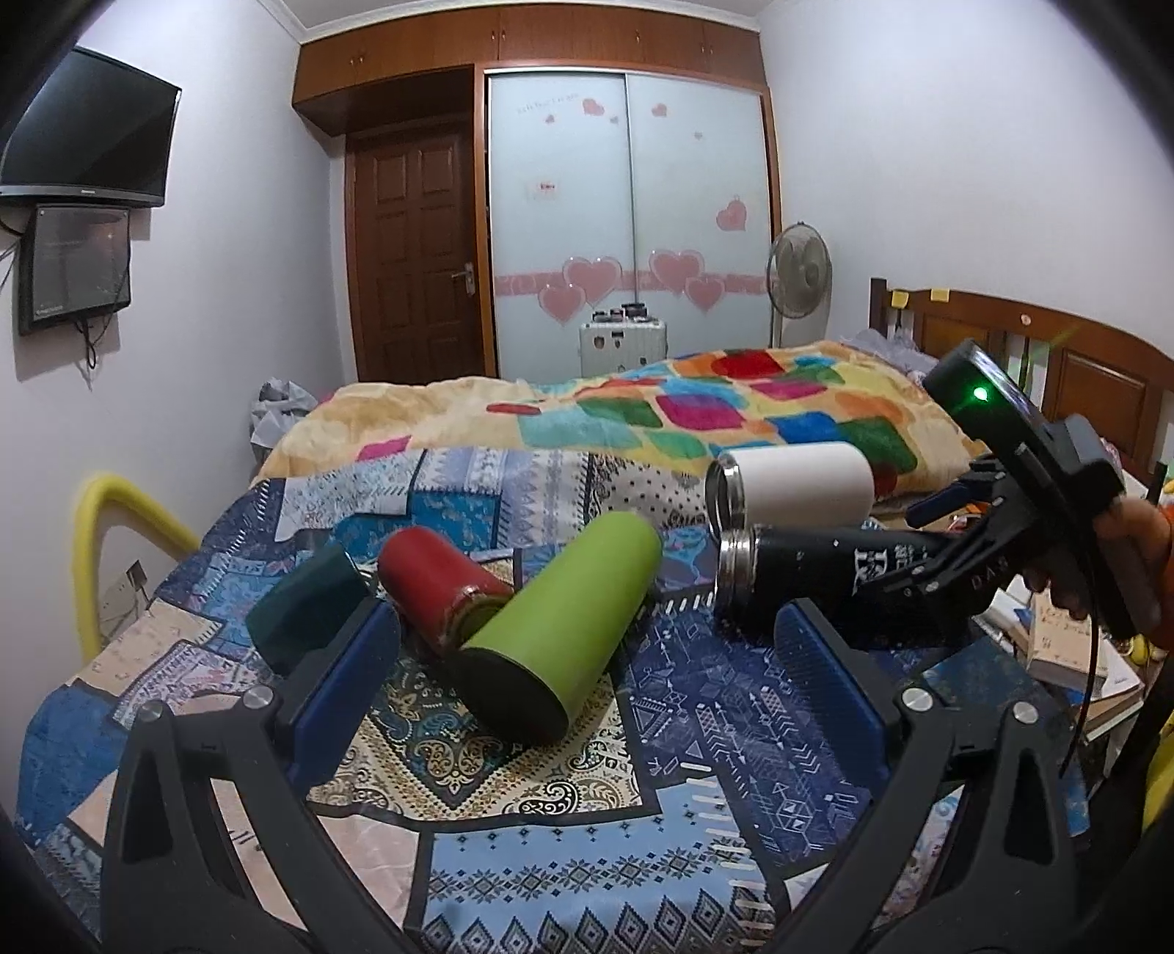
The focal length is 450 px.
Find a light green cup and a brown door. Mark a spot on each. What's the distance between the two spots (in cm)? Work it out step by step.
Light green cup: pixel (566, 617), depth ~ 21.4 cm
Brown door: pixel (415, 257), depth ~ 238.6 cm
Gap in the image plane ~ 172.4 cm
Depth gap = 238.6 - 21.4 = 217.2 cm
Total distance = sqrt(gap in the image plane**2 + depth gap**2) = sqrt(172.4**2 + 217.2**2) = 277.3 cm
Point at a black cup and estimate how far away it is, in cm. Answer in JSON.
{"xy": [800, 580], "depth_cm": 24.4}
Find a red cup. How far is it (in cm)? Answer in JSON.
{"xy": [434, 580], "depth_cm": 25.3}
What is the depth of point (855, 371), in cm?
100.3
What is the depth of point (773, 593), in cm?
24.9
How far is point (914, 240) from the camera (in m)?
1.158
